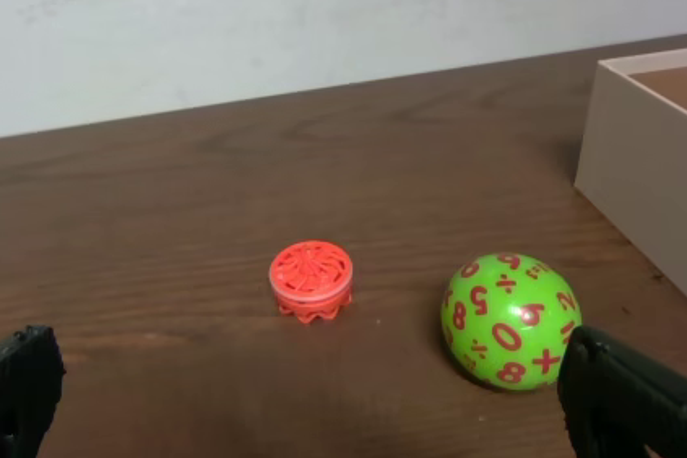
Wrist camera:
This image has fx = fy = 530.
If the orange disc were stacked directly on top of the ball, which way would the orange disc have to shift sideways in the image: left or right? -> right
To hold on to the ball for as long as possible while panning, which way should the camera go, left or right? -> right
